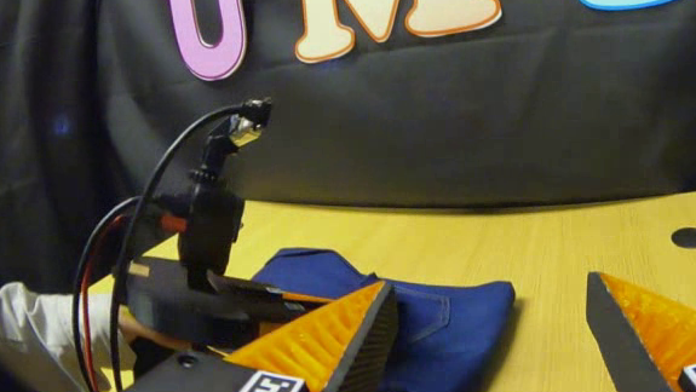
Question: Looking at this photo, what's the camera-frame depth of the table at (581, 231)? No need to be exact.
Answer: 0.51 m

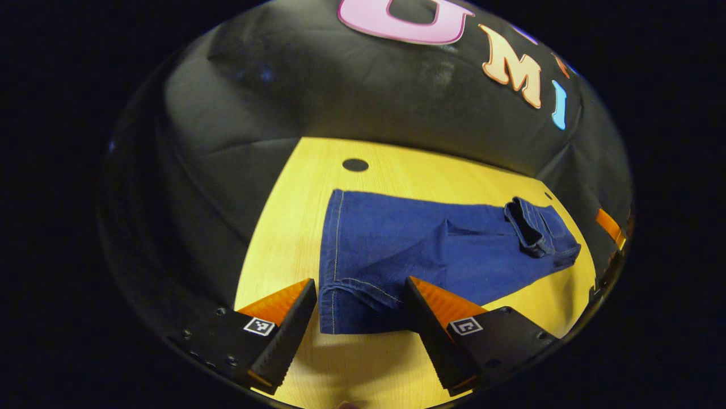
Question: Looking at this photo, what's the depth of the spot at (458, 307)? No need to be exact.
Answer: 0.08 m

